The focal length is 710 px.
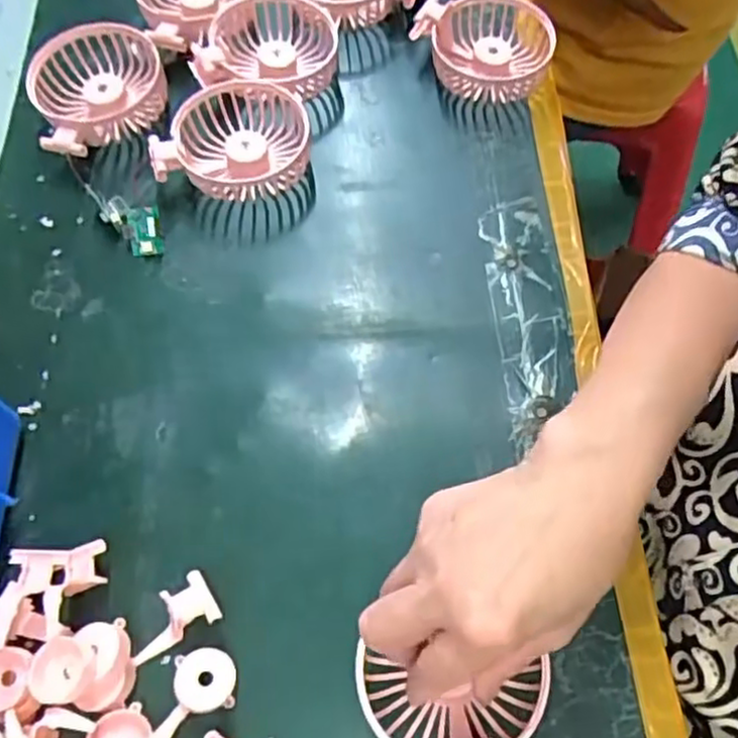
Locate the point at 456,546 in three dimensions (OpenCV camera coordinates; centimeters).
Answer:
(3.7, 7.5, 29.4)

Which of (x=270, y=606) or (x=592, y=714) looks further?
(x=270, y=606)

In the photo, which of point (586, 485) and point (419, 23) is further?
point (419, 23)

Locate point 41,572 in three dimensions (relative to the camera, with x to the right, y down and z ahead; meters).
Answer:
(-0.167, 0.105, 0.377)

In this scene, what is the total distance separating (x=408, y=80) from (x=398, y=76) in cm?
1.0

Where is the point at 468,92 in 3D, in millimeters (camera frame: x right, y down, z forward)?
(75, -207, 530)

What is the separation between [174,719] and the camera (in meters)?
0.346

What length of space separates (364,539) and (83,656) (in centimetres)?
14.7

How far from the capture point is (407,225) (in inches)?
18.86

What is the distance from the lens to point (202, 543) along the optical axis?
0.391m

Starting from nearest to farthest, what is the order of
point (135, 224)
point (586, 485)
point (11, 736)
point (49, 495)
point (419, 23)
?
1. point (586, 485)
2. point (11, 736)
3. point (49, 495)
4. point (135, 224)
5. point (419, 23)

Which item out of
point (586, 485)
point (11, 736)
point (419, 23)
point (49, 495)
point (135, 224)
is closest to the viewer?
point (586, 485)

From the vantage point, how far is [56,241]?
483 millimetres

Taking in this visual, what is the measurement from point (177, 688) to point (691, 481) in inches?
10.91

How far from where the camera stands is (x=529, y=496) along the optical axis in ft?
0.991

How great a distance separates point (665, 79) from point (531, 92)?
34.8 centimetres

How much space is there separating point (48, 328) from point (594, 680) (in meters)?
0.378

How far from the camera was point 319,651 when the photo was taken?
368mm

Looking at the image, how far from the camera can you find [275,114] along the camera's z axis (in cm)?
52.9

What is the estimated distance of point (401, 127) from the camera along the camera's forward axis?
0.519m

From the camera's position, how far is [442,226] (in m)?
0.479

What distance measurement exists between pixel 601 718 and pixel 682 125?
0.777 meters

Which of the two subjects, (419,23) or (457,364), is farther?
(419,23)
